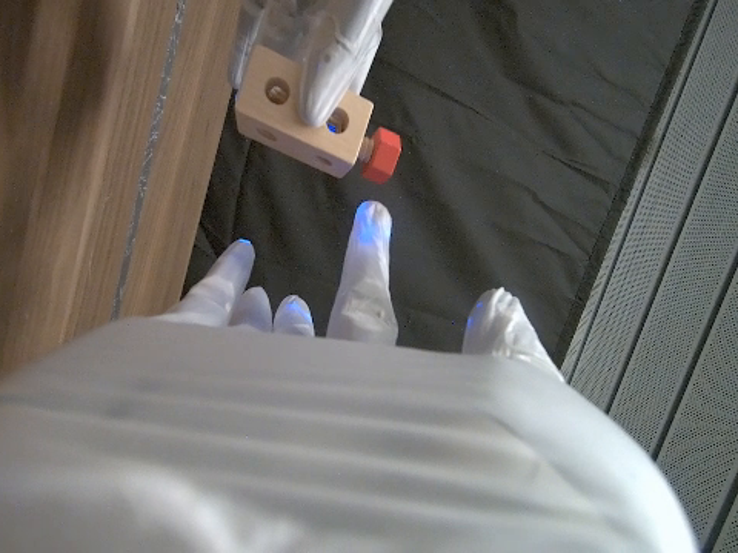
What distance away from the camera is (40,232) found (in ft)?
0.650

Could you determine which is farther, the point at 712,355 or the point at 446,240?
the point at 712,355

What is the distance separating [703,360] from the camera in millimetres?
1271

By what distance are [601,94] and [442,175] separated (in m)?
0.363

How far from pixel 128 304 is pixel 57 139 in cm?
21.5

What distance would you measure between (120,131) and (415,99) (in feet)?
1.677

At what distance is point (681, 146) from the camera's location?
1493 mm

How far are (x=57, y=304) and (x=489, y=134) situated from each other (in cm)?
70.1

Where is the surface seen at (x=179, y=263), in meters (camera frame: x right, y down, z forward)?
(-0.297, -0.019, 0.506)

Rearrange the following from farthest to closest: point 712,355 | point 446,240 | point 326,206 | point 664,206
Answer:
point 664,206, point 712,355, point 446,240, point 326,206

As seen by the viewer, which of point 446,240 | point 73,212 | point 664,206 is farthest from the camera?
point 664,206

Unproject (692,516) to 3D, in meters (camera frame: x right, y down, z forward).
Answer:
(1.003, 0.700, 1.189)

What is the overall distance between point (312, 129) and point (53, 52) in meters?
0.158

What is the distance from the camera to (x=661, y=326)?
4.447 ft

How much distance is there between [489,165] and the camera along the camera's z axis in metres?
0.700

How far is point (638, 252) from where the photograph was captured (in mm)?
1465

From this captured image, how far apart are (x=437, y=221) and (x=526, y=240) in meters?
0.198

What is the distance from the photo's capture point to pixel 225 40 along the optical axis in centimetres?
45.2

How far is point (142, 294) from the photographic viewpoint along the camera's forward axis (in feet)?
1.279

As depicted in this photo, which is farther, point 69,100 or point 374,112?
point 374,112

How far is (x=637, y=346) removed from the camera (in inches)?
54.25

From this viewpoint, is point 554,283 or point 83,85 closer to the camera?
point 83,85

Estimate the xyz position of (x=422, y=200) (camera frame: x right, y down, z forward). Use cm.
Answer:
(9.6, -13.2, 67.0)
